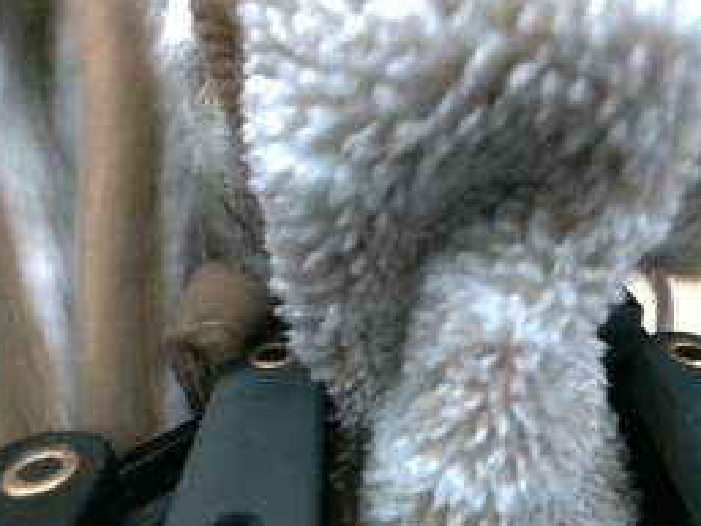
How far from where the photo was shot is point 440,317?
6.2cm

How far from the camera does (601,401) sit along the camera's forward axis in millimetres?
65

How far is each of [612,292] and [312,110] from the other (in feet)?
0.117

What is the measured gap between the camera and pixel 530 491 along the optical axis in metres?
0.059

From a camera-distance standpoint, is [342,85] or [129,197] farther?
[129,197]

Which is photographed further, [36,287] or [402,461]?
[36,287]

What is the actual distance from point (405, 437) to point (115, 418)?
1.82 inches

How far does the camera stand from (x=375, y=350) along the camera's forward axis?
68 mm

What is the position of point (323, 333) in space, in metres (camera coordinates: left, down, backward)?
(0.003, 0.008, -0.068)

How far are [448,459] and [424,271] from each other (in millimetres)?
20

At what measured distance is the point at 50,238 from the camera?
8.6 cm

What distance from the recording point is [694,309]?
22.6 centimetres

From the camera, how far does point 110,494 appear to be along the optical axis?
0.063m

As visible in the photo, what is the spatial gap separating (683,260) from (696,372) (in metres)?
0.016

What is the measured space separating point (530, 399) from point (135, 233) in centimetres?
5.8

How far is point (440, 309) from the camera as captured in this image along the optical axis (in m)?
0.062

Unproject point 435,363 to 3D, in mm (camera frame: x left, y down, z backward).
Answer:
(-9, 11, -62)

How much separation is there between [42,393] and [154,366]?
0.016 m

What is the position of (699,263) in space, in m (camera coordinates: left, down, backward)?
(-0.038, 0.000, -0.062)

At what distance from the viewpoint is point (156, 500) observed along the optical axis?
0.071 meters
